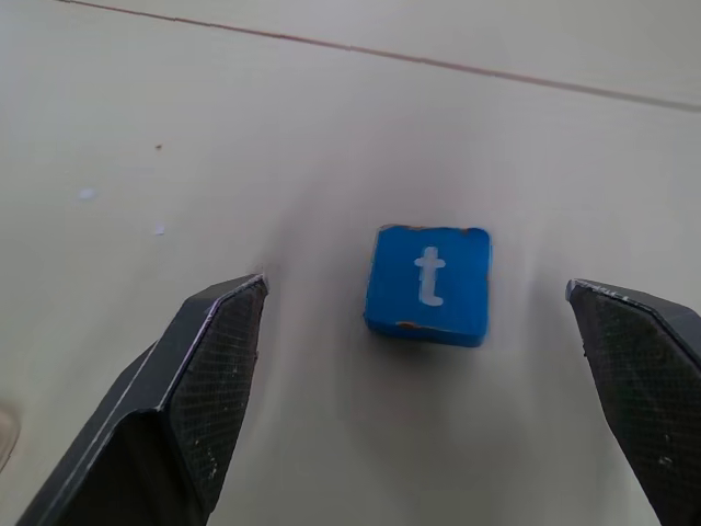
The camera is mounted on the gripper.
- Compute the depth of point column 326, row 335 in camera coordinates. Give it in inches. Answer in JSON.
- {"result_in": 4}
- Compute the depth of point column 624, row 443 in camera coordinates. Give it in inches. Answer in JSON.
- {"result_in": 3}
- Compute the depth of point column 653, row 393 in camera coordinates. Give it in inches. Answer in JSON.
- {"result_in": 3}
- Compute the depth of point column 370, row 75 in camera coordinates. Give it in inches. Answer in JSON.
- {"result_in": 7}
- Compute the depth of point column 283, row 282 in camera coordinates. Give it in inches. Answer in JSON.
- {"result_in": 5}
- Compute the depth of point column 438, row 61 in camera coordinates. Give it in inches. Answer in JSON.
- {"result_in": 7}
